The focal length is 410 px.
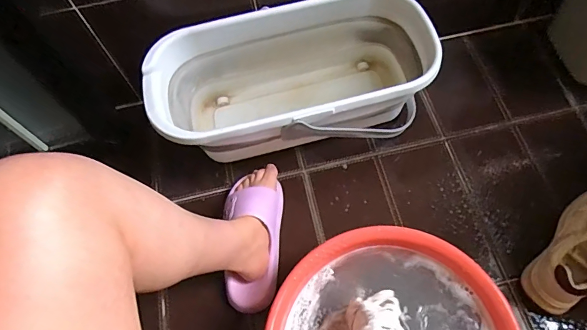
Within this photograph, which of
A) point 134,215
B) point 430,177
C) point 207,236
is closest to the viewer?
point 134,215

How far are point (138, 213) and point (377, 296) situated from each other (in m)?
0.369

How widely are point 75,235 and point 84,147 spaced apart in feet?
1.892

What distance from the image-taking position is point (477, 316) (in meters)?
0.604

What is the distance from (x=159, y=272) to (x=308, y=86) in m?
0.573

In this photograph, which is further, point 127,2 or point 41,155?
point 127,2

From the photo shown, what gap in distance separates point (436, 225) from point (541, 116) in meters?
0.413

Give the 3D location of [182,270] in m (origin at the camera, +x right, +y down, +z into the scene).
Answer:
(-0.137, 0.131, 0.514)

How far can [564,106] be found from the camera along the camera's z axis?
889 millimetres

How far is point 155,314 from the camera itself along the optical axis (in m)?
0.708

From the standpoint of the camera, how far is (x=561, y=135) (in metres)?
0.892

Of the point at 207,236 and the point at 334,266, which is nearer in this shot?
the point at 207,236

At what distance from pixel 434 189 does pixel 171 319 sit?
1.800 ft

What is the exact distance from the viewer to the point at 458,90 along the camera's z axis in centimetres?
101.6

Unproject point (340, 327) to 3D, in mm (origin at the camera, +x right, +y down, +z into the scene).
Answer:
(72, 246, 616)

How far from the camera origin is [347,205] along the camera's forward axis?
79.7 cm

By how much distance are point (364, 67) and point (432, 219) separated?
1.188ft

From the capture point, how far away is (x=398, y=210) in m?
0.781

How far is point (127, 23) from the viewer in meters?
0.779

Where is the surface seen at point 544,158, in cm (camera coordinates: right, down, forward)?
(58.1, -1.5, 91.1)

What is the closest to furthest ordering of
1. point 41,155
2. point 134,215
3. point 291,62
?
point 41,155 < point 134,215 < point 291,62

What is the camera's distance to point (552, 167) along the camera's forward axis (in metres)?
0.900

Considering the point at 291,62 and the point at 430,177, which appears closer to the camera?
the point at 430,177
